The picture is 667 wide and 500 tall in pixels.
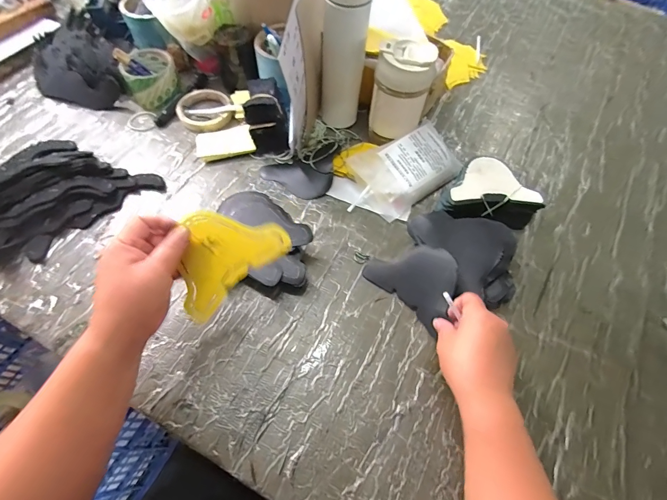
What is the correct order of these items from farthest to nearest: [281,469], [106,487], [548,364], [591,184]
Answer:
[106,487]
[591,184]
[548,364]
[281,469]

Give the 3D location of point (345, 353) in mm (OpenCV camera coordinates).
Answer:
(15, 126, 409)

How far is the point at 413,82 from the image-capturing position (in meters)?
0.46

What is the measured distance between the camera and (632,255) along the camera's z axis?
1.585 feet

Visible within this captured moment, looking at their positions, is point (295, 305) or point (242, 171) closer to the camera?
point (295, 305)

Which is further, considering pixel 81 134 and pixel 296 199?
pixel 81 134

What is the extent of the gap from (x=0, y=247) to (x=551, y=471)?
2.348 ft

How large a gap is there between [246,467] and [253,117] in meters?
0.46

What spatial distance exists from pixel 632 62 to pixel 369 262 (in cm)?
73.0

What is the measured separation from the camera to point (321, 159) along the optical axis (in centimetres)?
54.0

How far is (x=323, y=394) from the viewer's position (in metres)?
0.38

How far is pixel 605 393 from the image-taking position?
0.39m

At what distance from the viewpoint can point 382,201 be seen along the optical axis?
0.50 meters

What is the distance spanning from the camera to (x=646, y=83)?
664 millimetres

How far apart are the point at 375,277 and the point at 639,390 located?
33.3 cm

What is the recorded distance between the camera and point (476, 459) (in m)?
0.29

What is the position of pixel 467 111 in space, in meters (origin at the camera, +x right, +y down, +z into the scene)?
(0.252, -0.260, 0.632)

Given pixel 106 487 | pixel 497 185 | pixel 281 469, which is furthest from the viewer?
pixel 106 487

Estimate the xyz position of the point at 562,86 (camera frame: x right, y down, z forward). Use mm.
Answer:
(456, -326, 671)

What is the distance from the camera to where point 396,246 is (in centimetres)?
48.9

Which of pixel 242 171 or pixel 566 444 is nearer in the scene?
pixel 566 444

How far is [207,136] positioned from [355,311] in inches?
15.12

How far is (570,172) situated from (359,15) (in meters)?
0.42
